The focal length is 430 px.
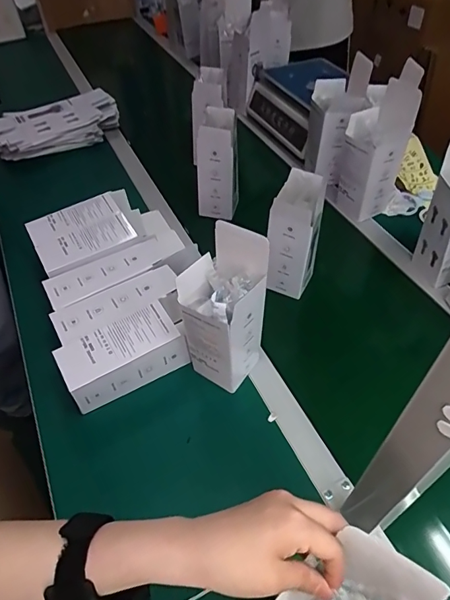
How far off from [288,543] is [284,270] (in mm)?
463

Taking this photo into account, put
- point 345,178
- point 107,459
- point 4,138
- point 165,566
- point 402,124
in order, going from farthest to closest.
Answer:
point 4,138, point 345,178, point 402,124, point 107,459, point 165,566

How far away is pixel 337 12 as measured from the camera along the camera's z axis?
4.278 ft

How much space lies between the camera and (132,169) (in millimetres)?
1124

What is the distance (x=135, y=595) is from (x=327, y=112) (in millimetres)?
795

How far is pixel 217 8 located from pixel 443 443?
1.19 m

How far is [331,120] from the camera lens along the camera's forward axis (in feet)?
2.67

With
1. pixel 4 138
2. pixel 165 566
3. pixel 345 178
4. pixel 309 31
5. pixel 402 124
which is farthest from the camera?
pixel 309 31

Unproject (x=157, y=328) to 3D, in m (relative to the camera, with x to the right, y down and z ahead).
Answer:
(-0.095, 0.040, 0.601)

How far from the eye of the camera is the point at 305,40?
1321mm

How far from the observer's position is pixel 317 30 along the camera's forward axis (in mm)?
1317

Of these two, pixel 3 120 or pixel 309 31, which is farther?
pixel 309 31

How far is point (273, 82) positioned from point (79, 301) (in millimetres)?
766

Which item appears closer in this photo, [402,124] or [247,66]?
[402,124]

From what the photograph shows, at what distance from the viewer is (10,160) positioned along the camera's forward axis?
101.4 centimetres

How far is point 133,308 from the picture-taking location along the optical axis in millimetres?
627

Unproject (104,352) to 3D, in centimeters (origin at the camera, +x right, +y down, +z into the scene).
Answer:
(-16.4, 7.2, 58.2)

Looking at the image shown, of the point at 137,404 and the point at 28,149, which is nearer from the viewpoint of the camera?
the point at 137,404

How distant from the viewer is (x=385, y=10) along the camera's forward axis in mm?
1503

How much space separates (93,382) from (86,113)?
76.7 centimetres

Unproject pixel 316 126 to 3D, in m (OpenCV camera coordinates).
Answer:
(0.182, -0.345, 0.850)

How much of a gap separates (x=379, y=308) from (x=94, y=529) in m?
0.73

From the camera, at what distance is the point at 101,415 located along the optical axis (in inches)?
24.03
